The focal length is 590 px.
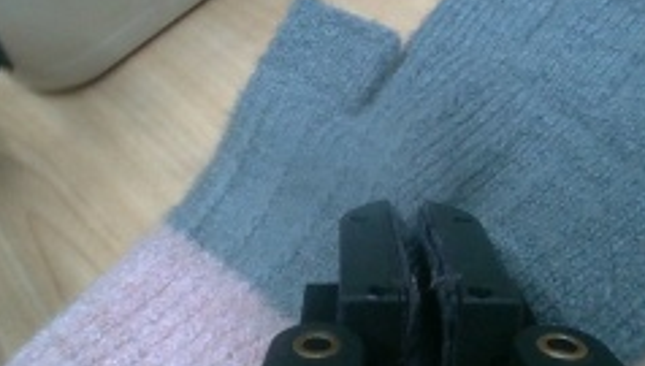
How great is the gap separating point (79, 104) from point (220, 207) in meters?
0.152

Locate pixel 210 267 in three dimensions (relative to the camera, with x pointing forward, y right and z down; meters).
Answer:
(0.110, -0.021, 0.016)

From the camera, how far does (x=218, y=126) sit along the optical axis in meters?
0.228

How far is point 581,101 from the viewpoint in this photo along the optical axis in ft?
0.325

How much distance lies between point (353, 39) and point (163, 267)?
0.059 metres

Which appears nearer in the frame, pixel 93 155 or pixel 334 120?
pixel 334 120

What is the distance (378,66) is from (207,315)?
0.188ft

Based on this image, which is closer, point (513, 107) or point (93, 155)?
point (513, 107)

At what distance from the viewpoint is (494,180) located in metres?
0.099

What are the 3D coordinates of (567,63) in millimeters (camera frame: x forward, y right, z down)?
(103, 43, -21)

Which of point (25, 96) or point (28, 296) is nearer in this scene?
point (28, 296)

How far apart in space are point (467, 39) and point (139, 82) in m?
0.166

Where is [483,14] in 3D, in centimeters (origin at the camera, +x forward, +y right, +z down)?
(11.5, 3.1, -3.2)

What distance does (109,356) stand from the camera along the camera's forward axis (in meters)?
0.105

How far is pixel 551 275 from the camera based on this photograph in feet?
0.302

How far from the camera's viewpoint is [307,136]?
4.61 inches

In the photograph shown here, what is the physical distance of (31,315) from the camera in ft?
0.649

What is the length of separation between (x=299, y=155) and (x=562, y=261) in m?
0.052

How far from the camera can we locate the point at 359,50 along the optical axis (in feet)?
0.393

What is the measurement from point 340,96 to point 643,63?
0.054 meters

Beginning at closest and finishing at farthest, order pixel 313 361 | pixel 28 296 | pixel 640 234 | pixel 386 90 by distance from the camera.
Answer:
pixel 313 361 → pixel 640 234 → pixel 386 90 → pixel 28 296

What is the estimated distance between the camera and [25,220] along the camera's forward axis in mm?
218

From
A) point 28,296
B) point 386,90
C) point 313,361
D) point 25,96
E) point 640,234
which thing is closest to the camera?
point 313,361
